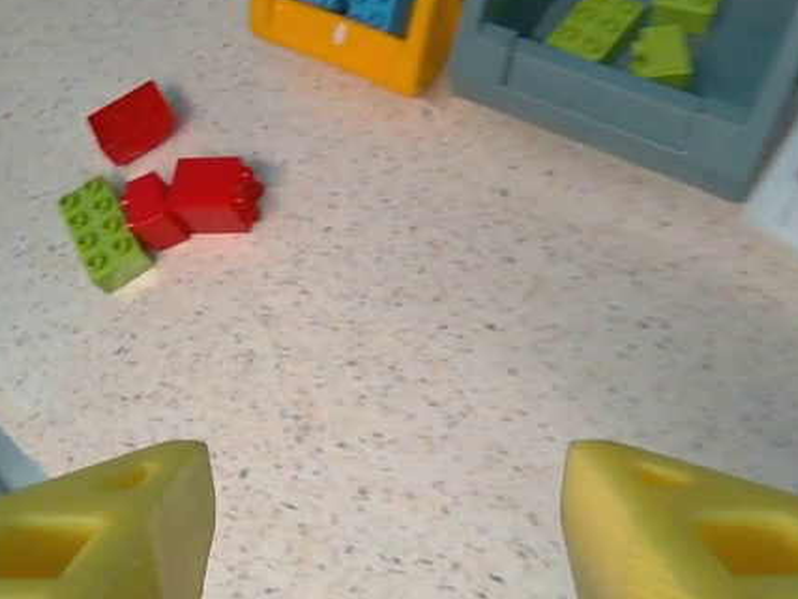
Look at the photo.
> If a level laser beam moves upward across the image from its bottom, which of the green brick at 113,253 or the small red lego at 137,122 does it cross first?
the green brick
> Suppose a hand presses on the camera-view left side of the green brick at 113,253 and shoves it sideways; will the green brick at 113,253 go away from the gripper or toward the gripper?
toward the gripper
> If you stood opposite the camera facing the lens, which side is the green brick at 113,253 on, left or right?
right
